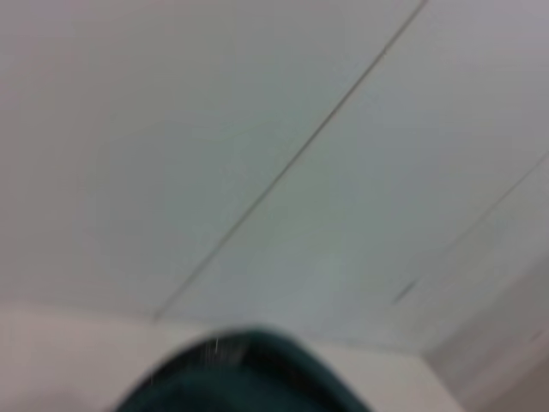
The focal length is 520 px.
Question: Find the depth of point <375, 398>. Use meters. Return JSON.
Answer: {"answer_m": 0.783}

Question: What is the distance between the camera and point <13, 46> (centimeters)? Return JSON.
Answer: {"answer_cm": 30.6}

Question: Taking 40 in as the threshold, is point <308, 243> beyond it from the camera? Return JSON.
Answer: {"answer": false}

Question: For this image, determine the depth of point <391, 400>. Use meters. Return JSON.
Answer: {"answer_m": 0.818}

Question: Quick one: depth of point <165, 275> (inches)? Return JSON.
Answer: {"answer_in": 19.2}

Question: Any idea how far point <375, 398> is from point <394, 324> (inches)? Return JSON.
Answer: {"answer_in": 4.4}

